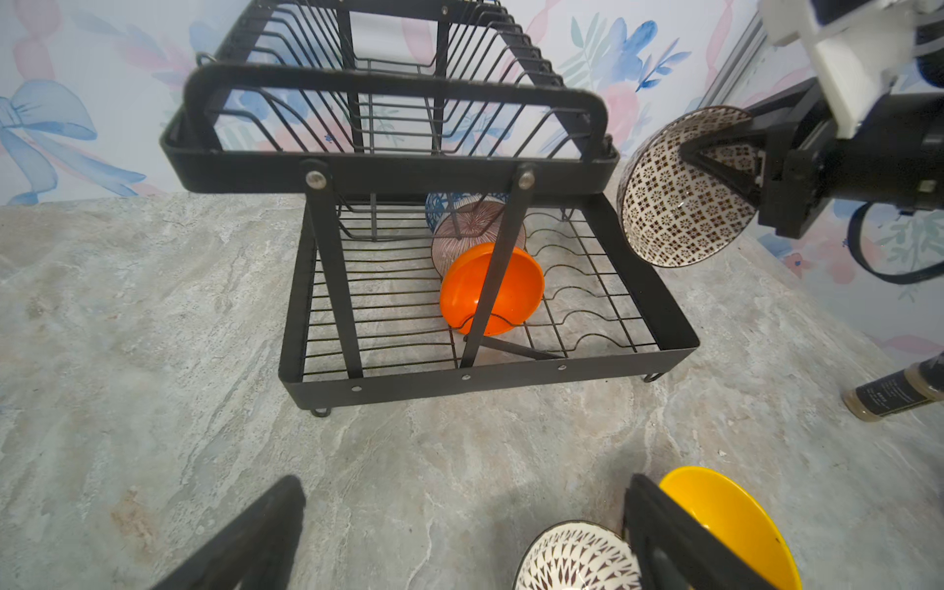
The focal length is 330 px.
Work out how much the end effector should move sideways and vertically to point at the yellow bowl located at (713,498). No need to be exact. About 22cm right and 18cm down.
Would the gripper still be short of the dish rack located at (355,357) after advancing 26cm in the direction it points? no
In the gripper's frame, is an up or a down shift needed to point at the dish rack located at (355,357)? The gripper should go down.
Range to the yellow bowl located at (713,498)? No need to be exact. It's 29cm away.
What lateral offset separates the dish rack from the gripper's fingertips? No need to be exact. I'd say 8cm left.
